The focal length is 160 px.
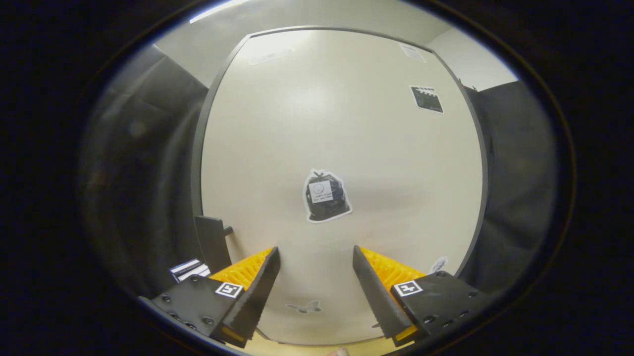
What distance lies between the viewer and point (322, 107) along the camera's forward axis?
0.529ft

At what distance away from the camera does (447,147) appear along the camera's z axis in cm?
15.3

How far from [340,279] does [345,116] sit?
208 millimetres

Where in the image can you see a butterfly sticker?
(304, 310)

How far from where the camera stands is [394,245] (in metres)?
0.151

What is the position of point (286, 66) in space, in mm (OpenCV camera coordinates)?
(-49, -192, 167)

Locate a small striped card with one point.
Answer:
[189,270]

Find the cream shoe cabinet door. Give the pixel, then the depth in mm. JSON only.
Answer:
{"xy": [341, 148], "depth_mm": 158}

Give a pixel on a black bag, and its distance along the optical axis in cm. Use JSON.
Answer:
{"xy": [326, 196], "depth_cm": 15.7}

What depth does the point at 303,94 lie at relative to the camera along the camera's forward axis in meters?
0.163

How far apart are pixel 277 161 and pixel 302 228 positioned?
0.083 metres

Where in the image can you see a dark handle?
[214, 242]

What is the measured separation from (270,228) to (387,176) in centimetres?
13.6

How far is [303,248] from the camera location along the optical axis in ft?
0.514

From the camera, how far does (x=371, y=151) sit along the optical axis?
0.157m

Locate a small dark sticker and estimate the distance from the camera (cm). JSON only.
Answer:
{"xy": [427, 99], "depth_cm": 15.7}

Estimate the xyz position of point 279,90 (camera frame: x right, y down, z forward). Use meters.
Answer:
(-0.052, -0.135, 0.165)

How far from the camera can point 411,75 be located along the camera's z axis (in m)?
0.159

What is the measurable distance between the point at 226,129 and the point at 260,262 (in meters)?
0.178

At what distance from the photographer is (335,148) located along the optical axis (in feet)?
0.521
